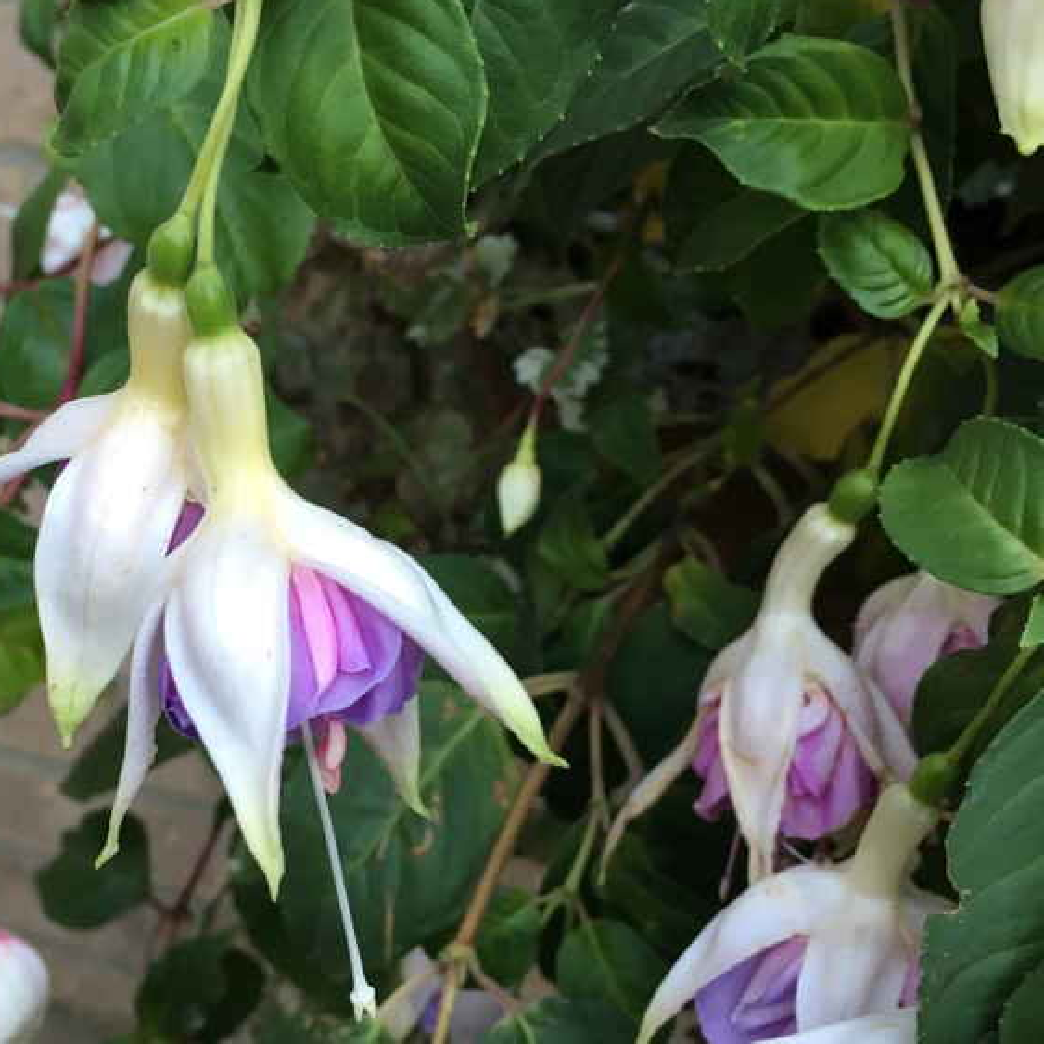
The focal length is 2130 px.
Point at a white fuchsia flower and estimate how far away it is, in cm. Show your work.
Position in the image: (99, 501)
Opposite edges: (65, 746), (147, 271)
Apparent size = sqrt((147 - 65)^2 + (746 - 271)^2) = 482 px
Actual size ≈ 5.9 cm
Distance = focal length * actual size / apparent size = 2130 * 5.9 / 482 = 26.1 cm
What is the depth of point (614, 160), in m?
0.41
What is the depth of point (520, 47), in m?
0.28
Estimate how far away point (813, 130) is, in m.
0.33
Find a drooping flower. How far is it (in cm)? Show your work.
Position in the image: (262, 605)
Opposite edges: (190, 349), (412, 800)
Apparent size = sqrt((412 - 190)^2 + (800 - 349)^2) = 503 px
Actual size ≈ 6.1 cm
Distance = focal length * actual size / apparent size = 2130 * 6.1 / 503 = 25.8 cm
